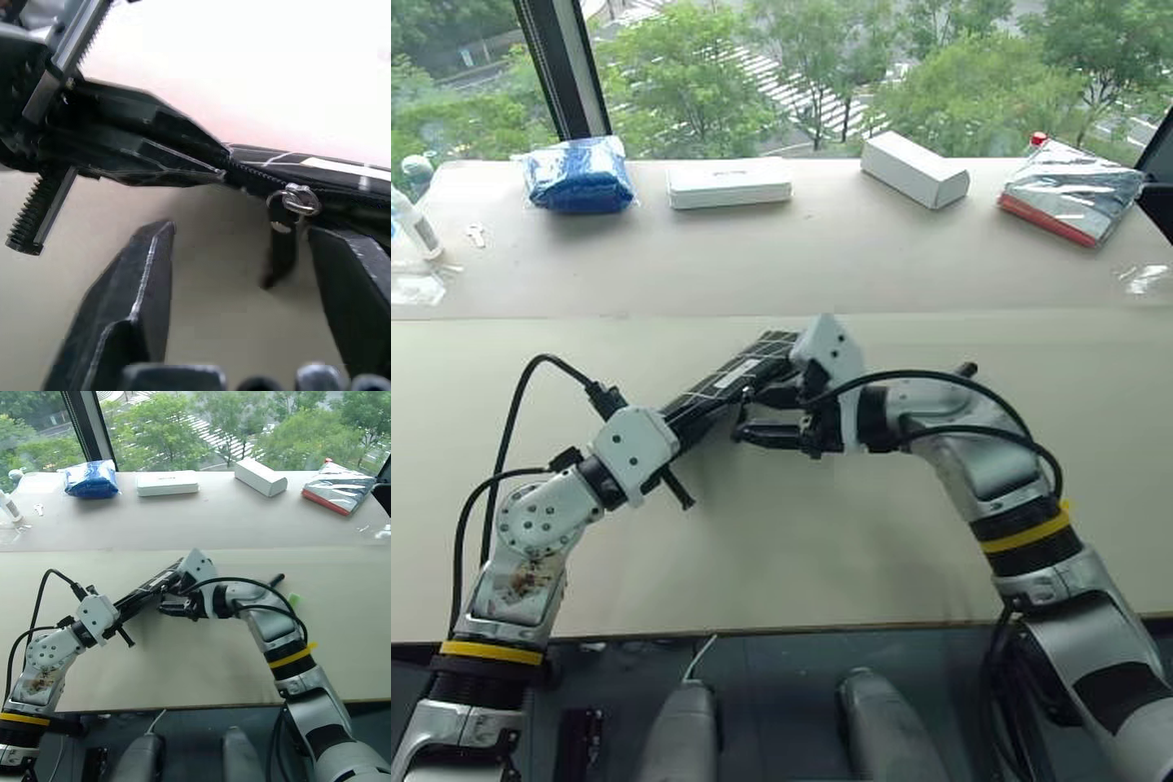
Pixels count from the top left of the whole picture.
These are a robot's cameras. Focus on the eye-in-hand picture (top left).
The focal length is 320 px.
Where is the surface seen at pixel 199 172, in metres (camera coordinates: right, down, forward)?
(0.002, -0.009, 0.119)

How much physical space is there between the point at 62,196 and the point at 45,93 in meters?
0.04

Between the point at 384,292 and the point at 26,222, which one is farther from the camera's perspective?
the point at 26,222

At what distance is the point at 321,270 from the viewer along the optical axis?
0.09 m

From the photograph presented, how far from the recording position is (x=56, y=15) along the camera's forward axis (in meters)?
0.13

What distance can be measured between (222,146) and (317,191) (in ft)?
0.13

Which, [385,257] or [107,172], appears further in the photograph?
[107,172]

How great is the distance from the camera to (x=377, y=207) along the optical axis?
8.8 cm

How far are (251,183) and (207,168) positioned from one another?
0.02 m

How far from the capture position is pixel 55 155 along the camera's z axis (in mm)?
132

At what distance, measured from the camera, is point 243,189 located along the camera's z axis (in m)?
0.12

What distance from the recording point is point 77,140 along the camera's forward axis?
131 millimetres

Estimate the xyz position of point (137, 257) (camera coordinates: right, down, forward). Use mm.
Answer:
(-13, 14, 73)

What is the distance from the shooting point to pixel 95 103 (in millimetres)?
133

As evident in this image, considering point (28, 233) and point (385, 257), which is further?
point (28, 233)

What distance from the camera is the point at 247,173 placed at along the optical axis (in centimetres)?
11.7

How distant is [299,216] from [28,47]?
0.11m
